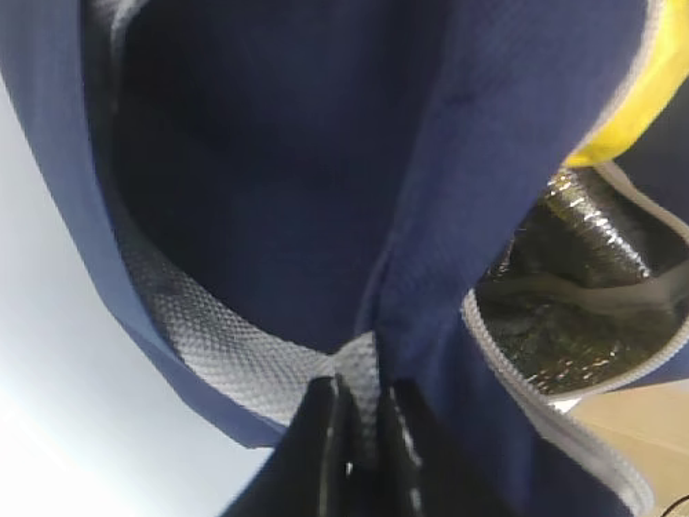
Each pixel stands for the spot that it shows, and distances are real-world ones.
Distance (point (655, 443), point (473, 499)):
1.85 meters
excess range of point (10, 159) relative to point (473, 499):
0.16 meters
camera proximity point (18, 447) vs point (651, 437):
point (18, 447)
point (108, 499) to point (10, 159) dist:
0.13 meters
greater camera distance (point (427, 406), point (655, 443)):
point (655, 443)
